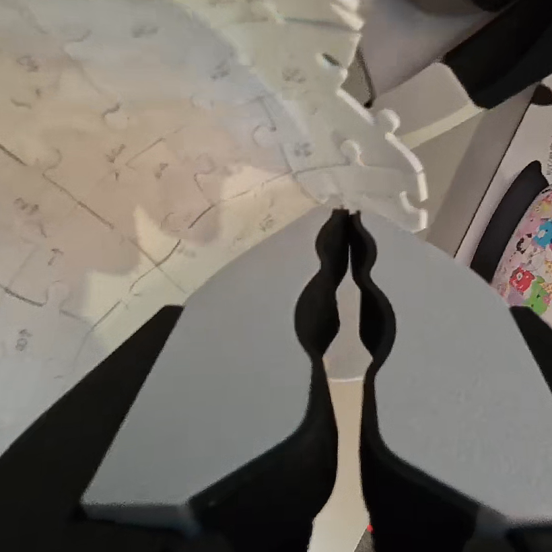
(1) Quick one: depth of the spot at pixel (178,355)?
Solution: 3.4 inches
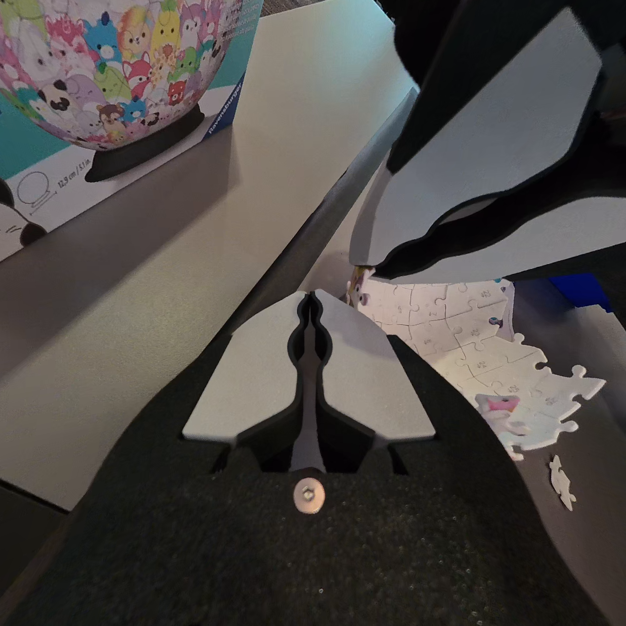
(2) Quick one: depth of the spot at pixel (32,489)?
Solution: 3.7 inches
